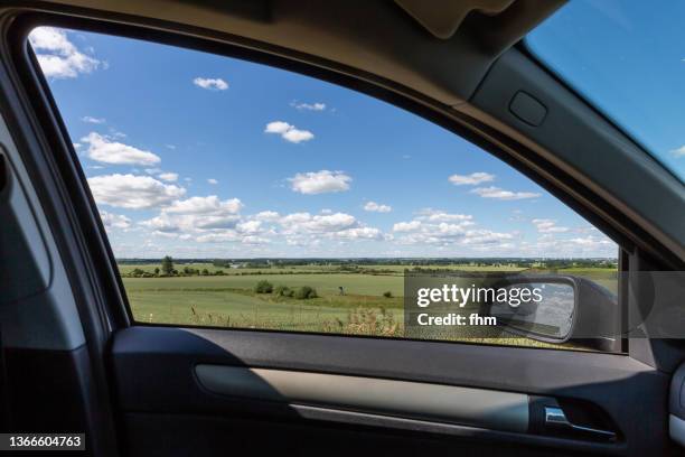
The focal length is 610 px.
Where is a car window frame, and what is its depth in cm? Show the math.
Location: (312, 71)
Opposite edges: (12, 30), (630, 241)
Size in pixels = sqrt((630 - 12)**2 + (241 - 30)**2) = 653 px
Physical size ~ 95.8 cm
Distance from the camera = focal length * physical size / size in pixels = 610 * 95.8 / 653 = 89.5 cm
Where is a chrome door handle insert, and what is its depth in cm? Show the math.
Location: (569, 427)
Opposite edges: (545, 414), (613, 439)
Size in pixels = sqrt((613 - 545)**2 + (439 - 414)**2) = 72 px
Physical size ~ 10.6 cm
Distance from the camera = focal length * physical size / size in pixels = 610 * 10.6 / 72 = 89.8 cm
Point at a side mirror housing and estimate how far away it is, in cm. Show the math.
Location: (559, 310)
Opposite edges: (485, 304), (619, 323)
Size in pixels = sqrt((619 - 485)**2 + (323 - 304)**2) = 135 px
Physical size ~ 20.9 cm
Distance from the camera = focal length * physical size / size in pixels = 610 * 20.9 / 135 = 94.4 cm
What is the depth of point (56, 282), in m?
0.983
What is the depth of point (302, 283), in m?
1.141
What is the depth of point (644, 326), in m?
0.868
